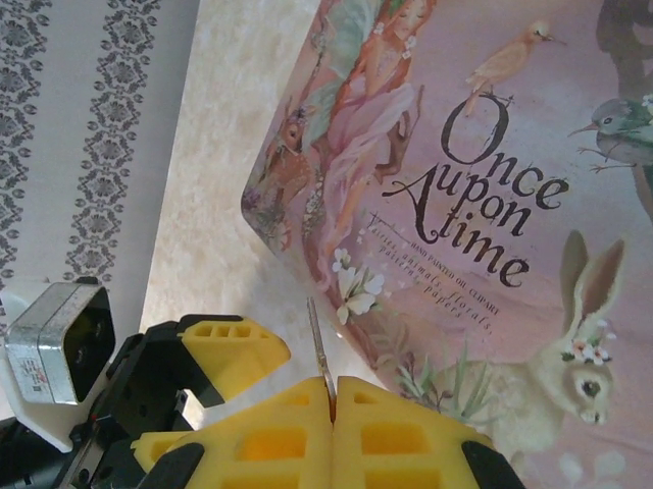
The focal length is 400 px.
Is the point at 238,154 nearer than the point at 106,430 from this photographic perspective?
No

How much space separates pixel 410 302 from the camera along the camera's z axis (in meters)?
0.166

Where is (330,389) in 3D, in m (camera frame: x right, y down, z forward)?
(0.001, 0.029, 0.084)

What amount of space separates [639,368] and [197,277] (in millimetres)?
470

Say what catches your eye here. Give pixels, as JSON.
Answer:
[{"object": "key", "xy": [318, 341]}]

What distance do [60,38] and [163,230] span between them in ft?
0.980

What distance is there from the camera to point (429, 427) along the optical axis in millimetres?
68

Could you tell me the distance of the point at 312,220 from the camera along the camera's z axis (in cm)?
21.7

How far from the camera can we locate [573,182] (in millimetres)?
124

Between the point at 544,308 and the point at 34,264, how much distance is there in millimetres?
696

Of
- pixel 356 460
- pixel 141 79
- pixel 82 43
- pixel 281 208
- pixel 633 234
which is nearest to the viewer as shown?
pixel 356 460

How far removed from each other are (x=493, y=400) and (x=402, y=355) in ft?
0.132

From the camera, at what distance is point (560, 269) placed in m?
0.125

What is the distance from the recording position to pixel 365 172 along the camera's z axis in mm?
192

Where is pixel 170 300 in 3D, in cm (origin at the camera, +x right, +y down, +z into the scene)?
(-22.0, 7.2, 56.4)

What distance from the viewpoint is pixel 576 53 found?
126 millimetres

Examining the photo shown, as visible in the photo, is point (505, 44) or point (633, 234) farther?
point (505, 44)

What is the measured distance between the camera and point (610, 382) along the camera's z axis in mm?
113
